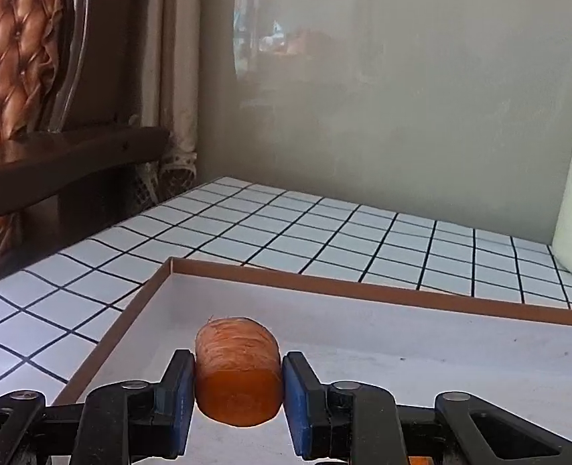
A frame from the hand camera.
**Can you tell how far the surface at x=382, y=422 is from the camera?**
approx. 0.086 meters

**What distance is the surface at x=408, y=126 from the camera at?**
approx. 0.599 meters

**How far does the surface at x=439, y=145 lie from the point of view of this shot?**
approx. 0.590 meters

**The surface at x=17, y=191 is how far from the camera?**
approx. 0.407 meters

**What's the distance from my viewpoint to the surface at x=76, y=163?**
approx. 0.474 meters

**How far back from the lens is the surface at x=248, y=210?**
approx. 0.547 meters

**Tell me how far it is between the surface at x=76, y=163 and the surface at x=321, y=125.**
approx. 0.313 meters

